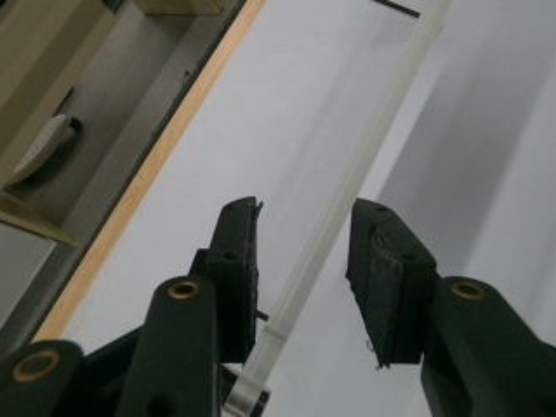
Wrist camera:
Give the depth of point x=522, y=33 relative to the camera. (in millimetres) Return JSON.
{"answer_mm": 314}
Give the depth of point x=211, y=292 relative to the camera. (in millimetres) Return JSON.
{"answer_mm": 71}
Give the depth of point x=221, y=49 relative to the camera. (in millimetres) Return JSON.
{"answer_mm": 524}
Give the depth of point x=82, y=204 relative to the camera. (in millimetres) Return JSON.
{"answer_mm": 1487}
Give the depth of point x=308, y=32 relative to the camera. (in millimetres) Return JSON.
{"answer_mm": 429}
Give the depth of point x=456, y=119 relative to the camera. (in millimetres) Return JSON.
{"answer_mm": 309}
